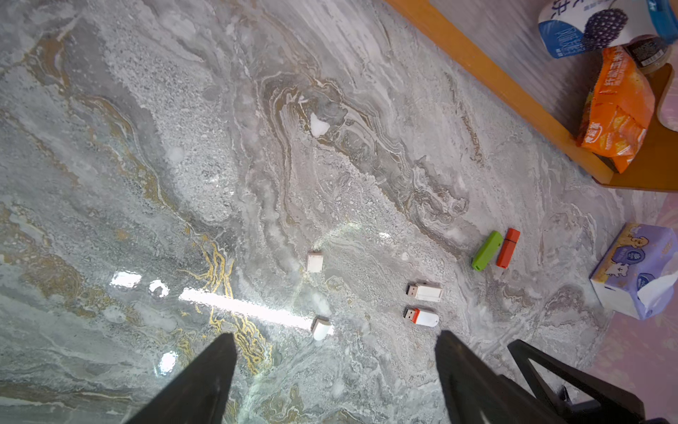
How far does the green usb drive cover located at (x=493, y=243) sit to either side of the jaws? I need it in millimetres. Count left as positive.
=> -219
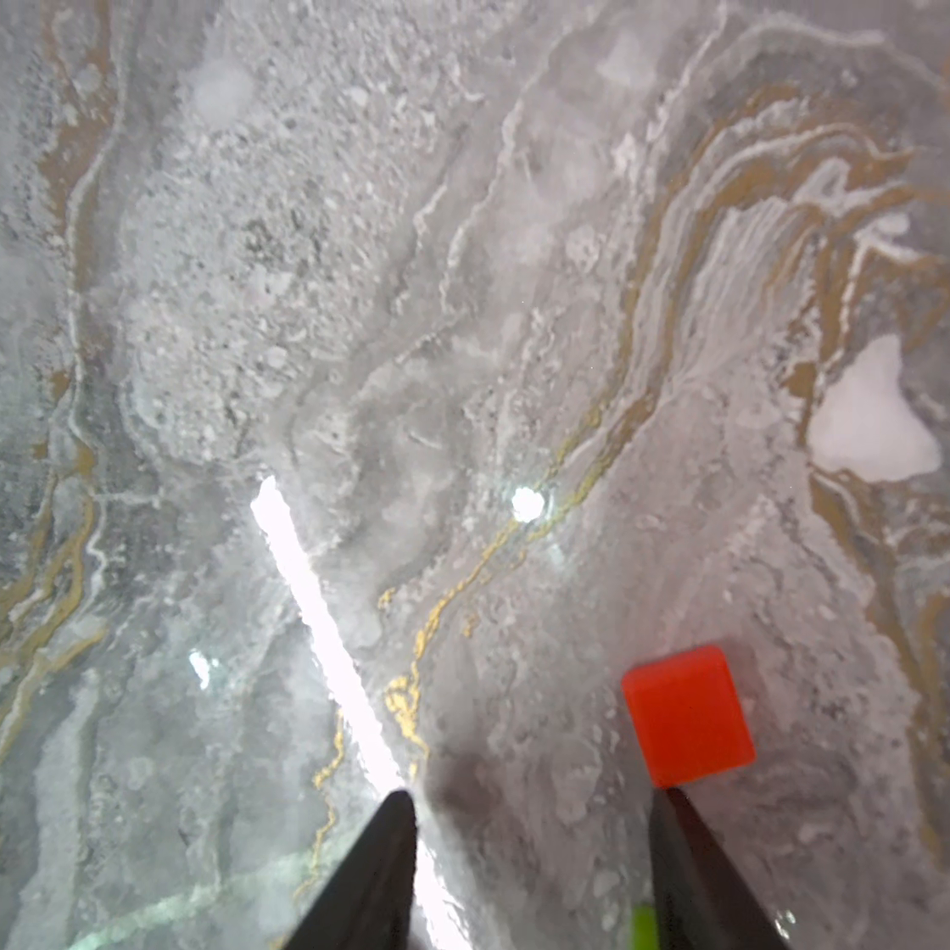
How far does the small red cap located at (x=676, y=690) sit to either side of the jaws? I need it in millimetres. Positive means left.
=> -23
